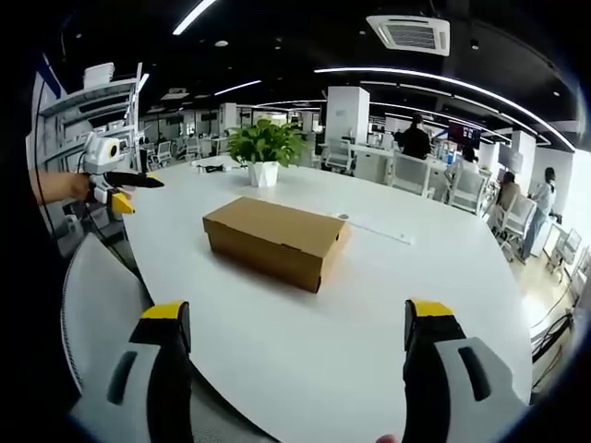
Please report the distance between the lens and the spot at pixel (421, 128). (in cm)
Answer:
212 centimeters
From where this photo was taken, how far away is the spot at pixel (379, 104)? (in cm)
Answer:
528 centimeters
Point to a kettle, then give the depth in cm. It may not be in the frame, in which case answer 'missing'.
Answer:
missing
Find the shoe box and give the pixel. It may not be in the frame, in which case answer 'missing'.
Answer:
(275, 240)
